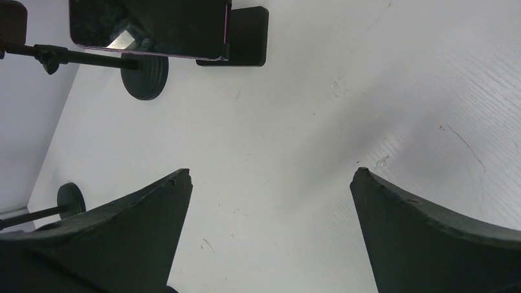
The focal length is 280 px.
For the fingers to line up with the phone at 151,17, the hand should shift 117 millimeters to the left.
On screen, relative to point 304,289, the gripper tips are higher.
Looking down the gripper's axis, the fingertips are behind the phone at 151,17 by 178 millimeters.
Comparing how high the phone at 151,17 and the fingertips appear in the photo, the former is higher.
